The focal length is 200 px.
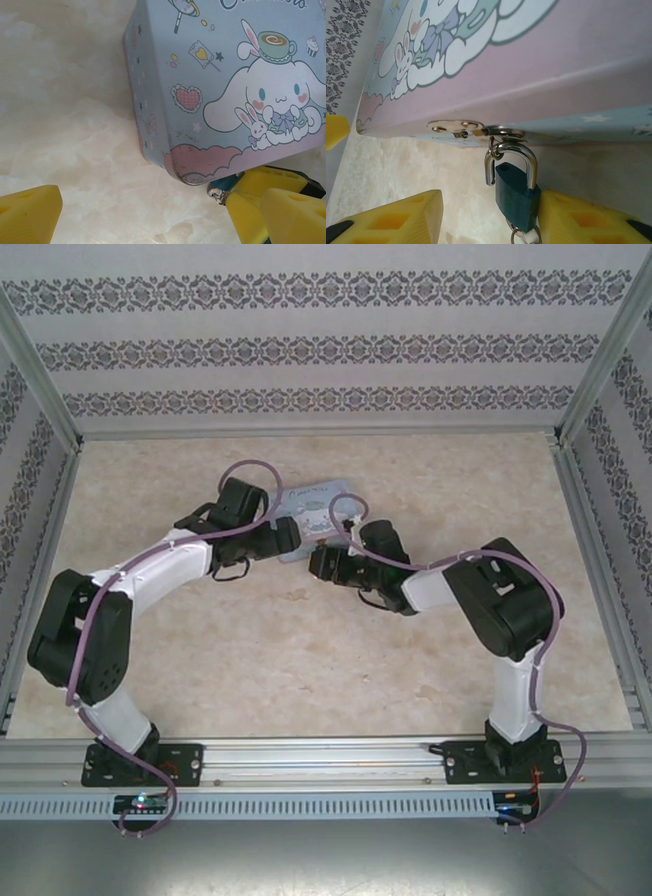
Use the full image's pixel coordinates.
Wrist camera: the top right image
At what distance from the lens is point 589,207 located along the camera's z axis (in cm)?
7.2

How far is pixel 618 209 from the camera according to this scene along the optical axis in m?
0.080

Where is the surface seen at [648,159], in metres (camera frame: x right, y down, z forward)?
(0.062, 0.014, 0.077)

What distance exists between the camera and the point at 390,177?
25.4 cm

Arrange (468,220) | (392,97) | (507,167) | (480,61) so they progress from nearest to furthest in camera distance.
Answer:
1. (480,61)
2. (392,97)
3. (507,167)
4. (468,220)

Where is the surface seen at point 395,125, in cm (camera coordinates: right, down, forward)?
(-3.4, 0.1, 7.3)

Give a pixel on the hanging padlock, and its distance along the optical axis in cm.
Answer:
(517, 195), 8.6 cm

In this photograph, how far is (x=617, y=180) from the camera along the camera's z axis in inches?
3.26

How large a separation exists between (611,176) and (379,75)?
11.9 cm

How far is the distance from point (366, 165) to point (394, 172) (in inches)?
5.14

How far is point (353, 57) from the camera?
1.791 feet

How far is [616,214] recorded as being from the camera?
67 millimetres

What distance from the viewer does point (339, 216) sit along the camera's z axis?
0.396m

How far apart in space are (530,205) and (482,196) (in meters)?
0.058

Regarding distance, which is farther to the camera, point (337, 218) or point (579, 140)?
point (337, 218)

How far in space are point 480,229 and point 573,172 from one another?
0.237 feet

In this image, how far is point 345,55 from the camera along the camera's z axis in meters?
0.536

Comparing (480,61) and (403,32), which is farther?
(403,32)
